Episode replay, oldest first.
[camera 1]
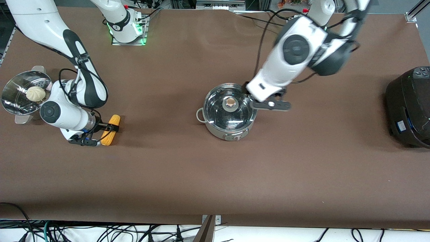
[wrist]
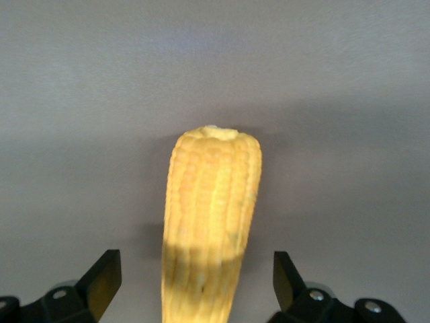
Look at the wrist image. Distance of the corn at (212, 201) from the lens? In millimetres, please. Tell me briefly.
Roughly 126 mm.
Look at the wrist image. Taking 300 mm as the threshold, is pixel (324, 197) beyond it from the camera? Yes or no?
No.
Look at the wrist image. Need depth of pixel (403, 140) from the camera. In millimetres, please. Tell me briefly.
Maybe 163 mm.
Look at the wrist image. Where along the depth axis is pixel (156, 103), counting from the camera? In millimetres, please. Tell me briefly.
It's 162 mm away.
